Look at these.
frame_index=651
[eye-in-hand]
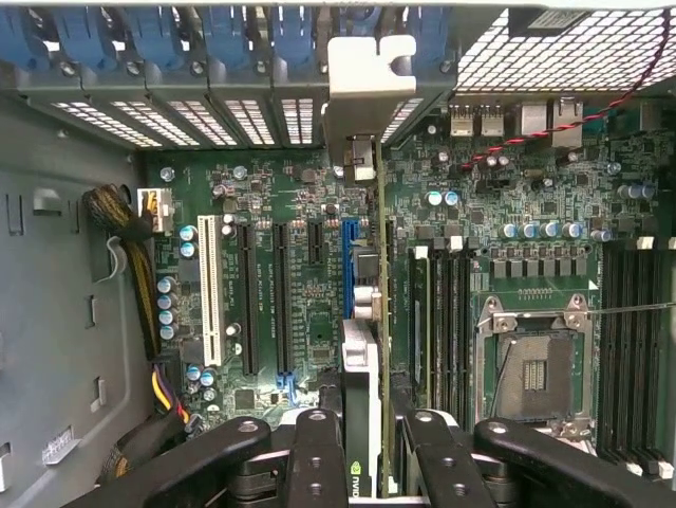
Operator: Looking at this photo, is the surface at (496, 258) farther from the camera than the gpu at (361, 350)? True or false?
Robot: True
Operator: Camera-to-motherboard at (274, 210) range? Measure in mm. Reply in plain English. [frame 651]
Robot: The range from the camera to the motherboard at (274, 210) is 246 millimetres.
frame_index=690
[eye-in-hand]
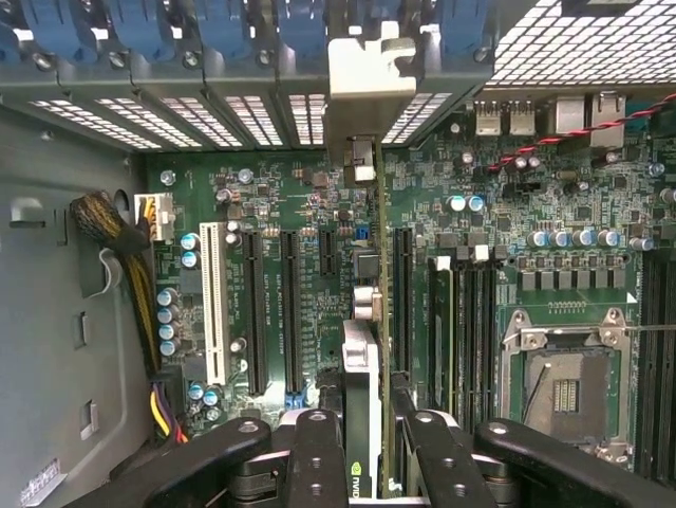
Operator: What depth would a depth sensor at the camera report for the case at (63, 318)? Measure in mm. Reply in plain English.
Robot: The z-distance from the camera to the case at (63, 318) is 160 millimetres.
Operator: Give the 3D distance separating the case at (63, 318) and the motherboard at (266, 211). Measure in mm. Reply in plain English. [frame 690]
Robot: The vector from the case at (63, 318) to the motherboard at (266, 211) has a length of 107 millimetres.
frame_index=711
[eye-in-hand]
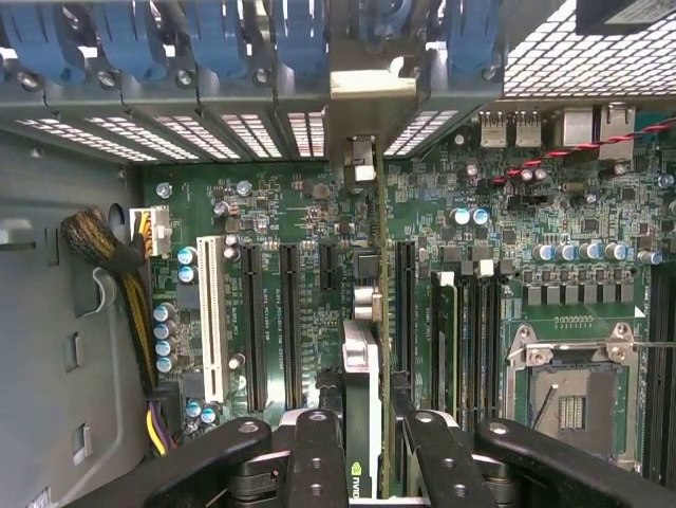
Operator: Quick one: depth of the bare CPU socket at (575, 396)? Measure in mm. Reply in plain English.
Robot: The bare CPU socket at (575, 396) sits 233 millimetres from the camera.
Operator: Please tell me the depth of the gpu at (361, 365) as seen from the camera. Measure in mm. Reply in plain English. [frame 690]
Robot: The camera is separated from the gpu at (361, 365) by 132 millimetres.
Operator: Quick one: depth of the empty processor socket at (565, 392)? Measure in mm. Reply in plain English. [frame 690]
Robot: The depth of the empty processor socket at (565, 392) is 239 millimetres.
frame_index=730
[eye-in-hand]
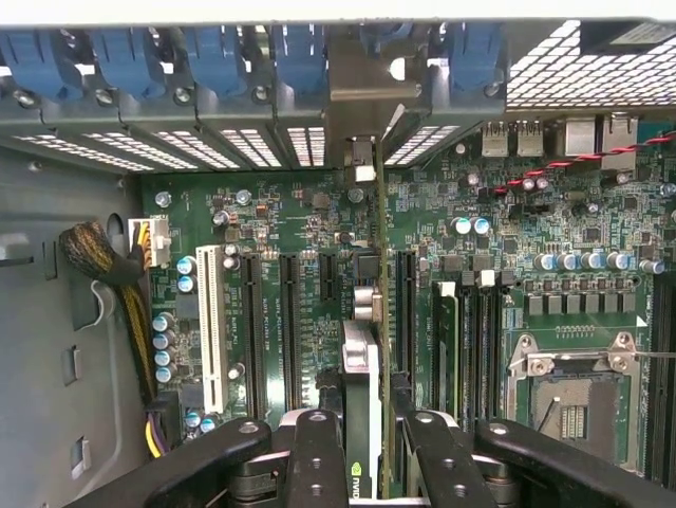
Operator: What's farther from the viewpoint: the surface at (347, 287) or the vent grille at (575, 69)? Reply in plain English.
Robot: Between the vent grille at (575, 69) and the surface at (347, 287), the one that lies farther from the camera is the surface at (347, 287).
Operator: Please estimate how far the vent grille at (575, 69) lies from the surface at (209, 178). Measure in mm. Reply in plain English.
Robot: The vent grille at (575, 69) and the surface at (209, 178) are 168 millimetres apart.
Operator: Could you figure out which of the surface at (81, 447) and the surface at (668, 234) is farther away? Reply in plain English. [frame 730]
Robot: Of the surface at (81, 447) and the surface at (668, 234), the one with the larger depth is the surface at (668, 234).
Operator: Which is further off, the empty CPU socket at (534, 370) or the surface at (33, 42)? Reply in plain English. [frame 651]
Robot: When the empty CPU socket at (534, 370) and the surface at (33, 42) are compared by camera distance, the farther is the empty CPU socket at (534, 370).
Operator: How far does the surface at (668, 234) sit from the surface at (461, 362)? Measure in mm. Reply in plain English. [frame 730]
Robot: The straight-line distance between the surface at (461, 362) and the surface at (668, 234) is 134 millimetres.
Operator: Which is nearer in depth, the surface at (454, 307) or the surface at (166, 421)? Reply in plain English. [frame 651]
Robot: Of the surface at (454, 307) and the surface at (166, 421), the lower depth value goes to the surface at (166, 421).
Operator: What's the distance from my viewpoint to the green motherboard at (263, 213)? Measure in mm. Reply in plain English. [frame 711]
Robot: The camera is separated from the green motherboard at (263, 213) by 221 millimetres.
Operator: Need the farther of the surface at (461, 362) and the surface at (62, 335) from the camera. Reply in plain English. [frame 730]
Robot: Of the surface at (461, 362) and the surface at (62, 335), the more remote from the camera is the surface at (461, 362).
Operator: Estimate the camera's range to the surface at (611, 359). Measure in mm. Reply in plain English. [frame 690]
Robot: Seen from the camera, the surface at (611, 359) lies at a depth of 240 millimetres.
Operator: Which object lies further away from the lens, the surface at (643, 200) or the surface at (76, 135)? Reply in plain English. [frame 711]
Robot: Of the surface at (643, 200) and the surface at (76, 135), the more distant from the viewpoint is the surface at (643, 200).
